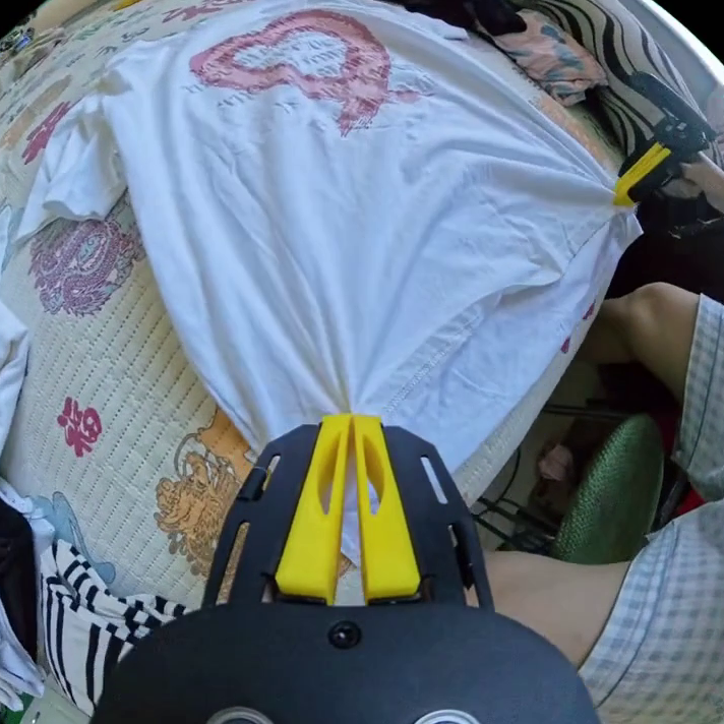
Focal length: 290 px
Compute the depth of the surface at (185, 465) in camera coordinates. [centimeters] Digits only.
17.9
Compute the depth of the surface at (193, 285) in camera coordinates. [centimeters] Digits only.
17.6
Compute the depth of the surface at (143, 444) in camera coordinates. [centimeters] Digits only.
17.5
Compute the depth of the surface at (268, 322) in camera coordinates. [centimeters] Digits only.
17.9
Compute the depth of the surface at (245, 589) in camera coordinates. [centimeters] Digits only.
4.8
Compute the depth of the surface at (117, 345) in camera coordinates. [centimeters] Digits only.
17.5
